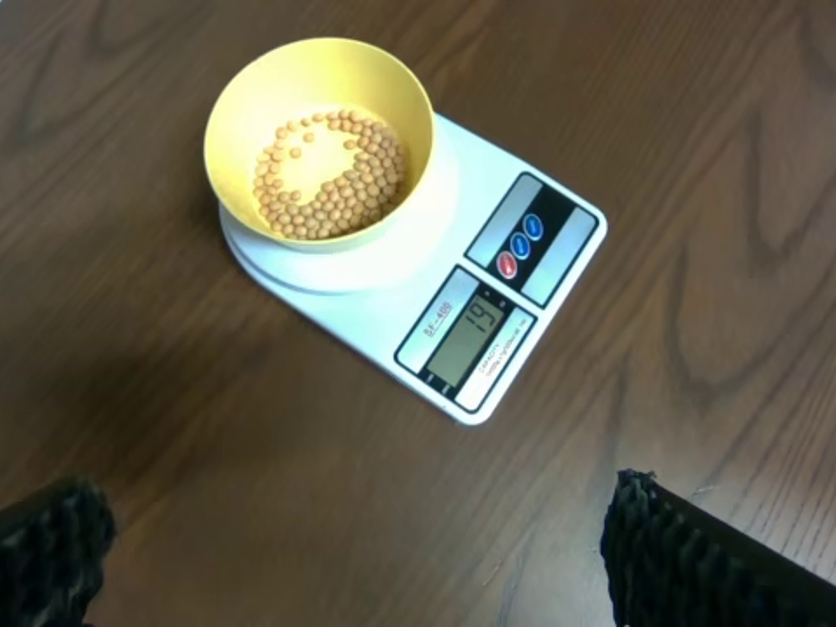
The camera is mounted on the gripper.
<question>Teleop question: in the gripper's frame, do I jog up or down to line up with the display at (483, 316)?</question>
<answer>Down.</answer>
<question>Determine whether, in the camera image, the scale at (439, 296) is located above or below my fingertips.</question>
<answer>Above.</answer>
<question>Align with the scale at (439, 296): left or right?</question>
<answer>Right.</answer>
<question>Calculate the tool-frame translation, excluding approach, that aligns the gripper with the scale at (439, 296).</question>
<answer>Right 4.5 centimeters; down 6.1 centimeters.</answer>
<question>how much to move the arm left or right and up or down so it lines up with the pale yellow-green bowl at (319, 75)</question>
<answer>Left 2.4 centimeters; up 5.3 centimeters.</answer>
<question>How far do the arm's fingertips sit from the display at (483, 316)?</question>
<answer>23.8 centimeters.</answer>
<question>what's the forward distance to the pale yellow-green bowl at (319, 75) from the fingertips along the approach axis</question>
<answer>27.6 centimeters.</answer>
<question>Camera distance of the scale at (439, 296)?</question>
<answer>32.2 centimeters.</answer>
